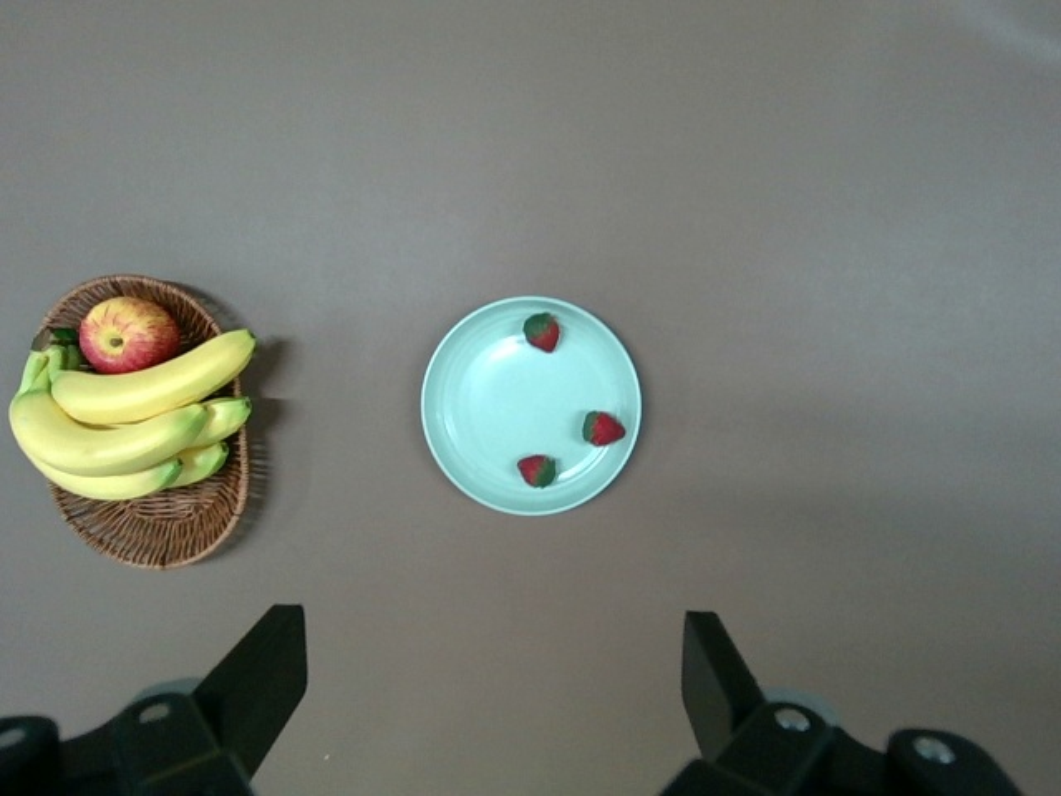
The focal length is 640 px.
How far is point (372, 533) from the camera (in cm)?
62.6
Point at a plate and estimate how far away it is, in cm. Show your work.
Pixel: (503, 402)
Edges: (421, 405), (640, 405)
Size in the image = 640 - 421 = 219 px
Actual size: about 19.8 cm
Distance from the camera = focal length * actual size / size in the image = 640 * 19.8 / 219 = 57.9 cm
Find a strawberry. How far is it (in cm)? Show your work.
Pixel: (602, 430)
Edges: (582, 428), (624, 428)
Size in the image = 624 - 582 = 42 px
Actual size: about 3.7 cm
Distance from the camera = focal length * actual size / size in the image = 640 * 3.7 / 42 = 56.4 cm
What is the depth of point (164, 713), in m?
0.104
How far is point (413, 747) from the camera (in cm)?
64.9
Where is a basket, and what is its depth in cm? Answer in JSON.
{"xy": [168, 529], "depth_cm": 62.8}
